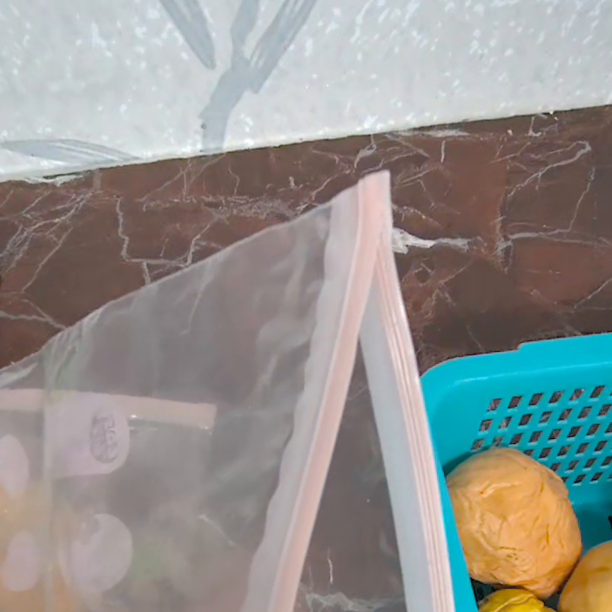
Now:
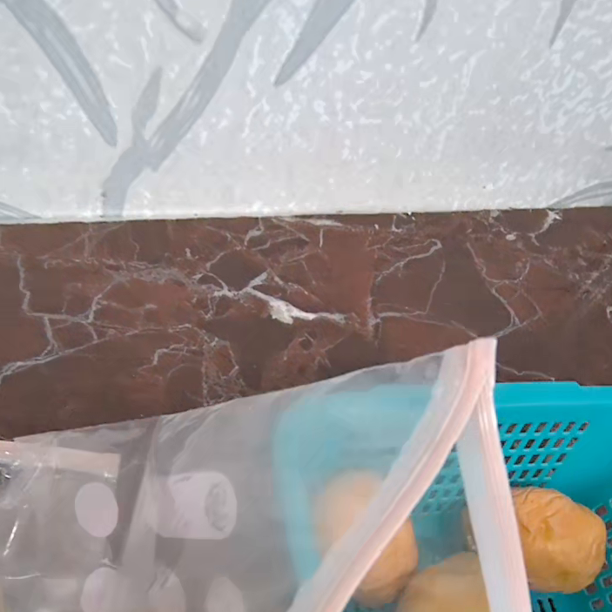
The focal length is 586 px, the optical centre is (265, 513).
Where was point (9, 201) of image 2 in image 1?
[108, 143]
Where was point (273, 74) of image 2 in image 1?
out of view
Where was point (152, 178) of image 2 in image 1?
[254, 101]
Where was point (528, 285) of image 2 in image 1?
out of view
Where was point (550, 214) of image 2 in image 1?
out of view
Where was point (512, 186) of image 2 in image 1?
out of view
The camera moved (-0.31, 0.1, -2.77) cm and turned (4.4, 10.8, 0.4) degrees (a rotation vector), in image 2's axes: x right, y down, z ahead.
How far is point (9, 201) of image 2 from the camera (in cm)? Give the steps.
Match in image 1: (108, 143)
Lens distortion: small, but non-square pixels can throw off triangulation
Estimated depth ≈ 47.6 cm
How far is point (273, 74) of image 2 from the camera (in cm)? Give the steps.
Match in image 1: out of view, so can't triangulate
Estimated depth ≈ 45.1 cm
